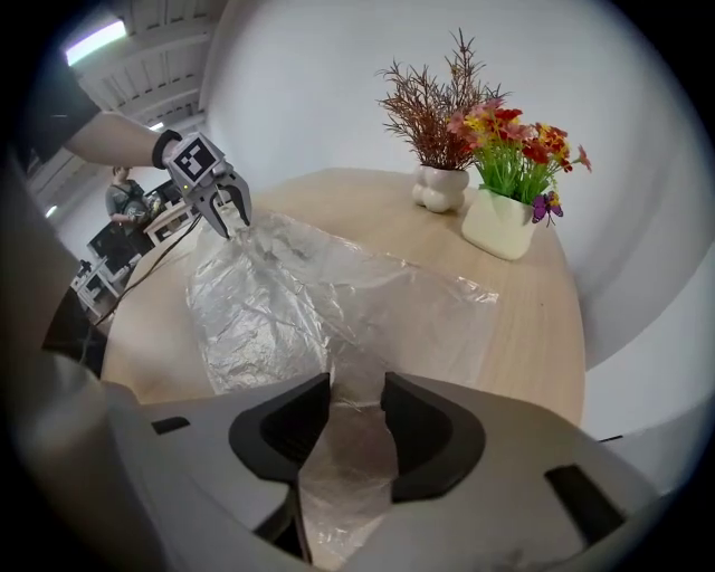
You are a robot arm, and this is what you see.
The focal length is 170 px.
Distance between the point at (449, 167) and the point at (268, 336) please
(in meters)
~0.361 m
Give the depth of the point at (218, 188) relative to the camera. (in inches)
~9.3 in
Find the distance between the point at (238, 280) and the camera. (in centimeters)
~17.1 cm
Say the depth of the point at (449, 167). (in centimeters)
~23.7 cm
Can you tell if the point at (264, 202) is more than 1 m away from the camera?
no
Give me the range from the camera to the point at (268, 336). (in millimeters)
~130 mm
